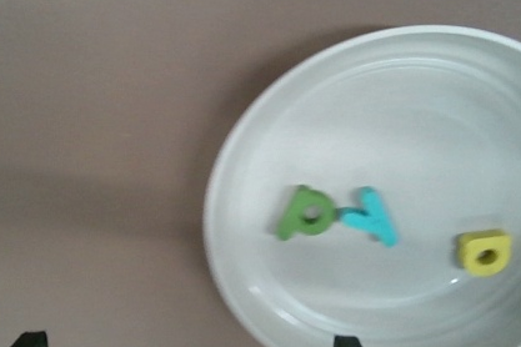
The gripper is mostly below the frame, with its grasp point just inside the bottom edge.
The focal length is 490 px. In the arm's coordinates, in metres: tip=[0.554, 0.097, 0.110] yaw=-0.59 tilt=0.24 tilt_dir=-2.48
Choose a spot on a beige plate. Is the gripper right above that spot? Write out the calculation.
Beige plate: at (424, 106)
Where the gripper would land: (216, 227)
Offset right in the image ≈ 0.103 m
Offset up in the image ≈ 0.059 m
Image right, in the arm's axes = (cos(yaw), sin(yaw)) = (cos(-0.59), sin(-0.59)) = (0.831, -0.556)
Image up, in the arm's axes = (-sin(yaw), cos(yaw)) = (0.556, 0.831)
Move = offset right × image right + offset up × image up = 0.103 × (0.831, -0.556) + 0.059 × (0.556, 0.831) = (0.118, -0.008) m
Target = tip + move = (0.554, 0.097) + (0.118, -0.008) = (0.672, 0.089) m
Distance to move = √(0.118² + (-0.008)²) = 0.118 m
Lined up (within 0.02 m)? 0.118 ≥ 0.02, so no
